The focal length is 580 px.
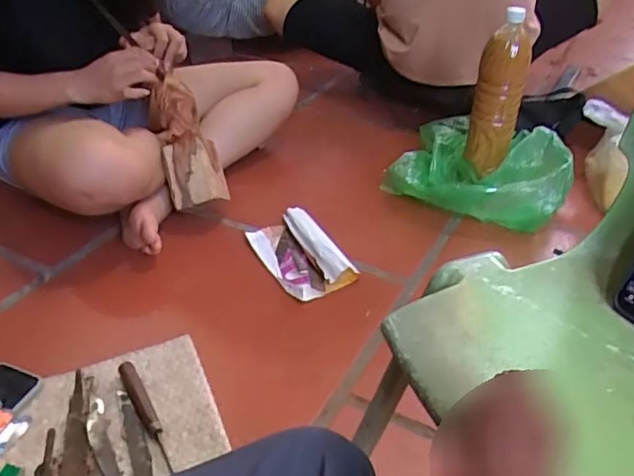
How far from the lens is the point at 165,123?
1007mm

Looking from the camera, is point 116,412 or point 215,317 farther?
point 215,317

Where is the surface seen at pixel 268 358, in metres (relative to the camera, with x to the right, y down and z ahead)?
(-0.066, 0.164, 0.788)

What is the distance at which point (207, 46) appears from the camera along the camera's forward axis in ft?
5.248

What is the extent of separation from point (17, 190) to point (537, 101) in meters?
1.067

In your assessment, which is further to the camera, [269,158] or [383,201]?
[269,158]

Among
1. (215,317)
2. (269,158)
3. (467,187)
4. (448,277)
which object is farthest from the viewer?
(269,158)

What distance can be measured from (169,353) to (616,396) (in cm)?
53.5

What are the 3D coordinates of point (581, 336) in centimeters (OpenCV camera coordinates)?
(20.4, 7.6, 44.5)

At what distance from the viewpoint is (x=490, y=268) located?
48.3 cm

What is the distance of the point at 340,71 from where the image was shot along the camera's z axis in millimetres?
1489

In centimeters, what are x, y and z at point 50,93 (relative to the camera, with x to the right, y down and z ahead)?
(-42.0, -22.8, 90.9)

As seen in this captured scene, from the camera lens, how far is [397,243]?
1.040 metres

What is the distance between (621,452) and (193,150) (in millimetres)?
750

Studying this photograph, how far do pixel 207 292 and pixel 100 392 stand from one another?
215 mm

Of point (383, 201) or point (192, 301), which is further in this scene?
point (383, 201)

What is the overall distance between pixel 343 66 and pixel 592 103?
2.091ft

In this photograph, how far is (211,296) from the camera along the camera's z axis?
861 millimetres

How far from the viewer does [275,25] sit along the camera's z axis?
1484 mm

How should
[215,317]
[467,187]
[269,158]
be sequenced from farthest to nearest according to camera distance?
1. [269,158]
2. [467,187]
3. [215,317]

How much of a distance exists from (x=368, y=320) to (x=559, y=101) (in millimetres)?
714

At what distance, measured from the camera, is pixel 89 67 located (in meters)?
0.889

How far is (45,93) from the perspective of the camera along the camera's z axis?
90.1cm
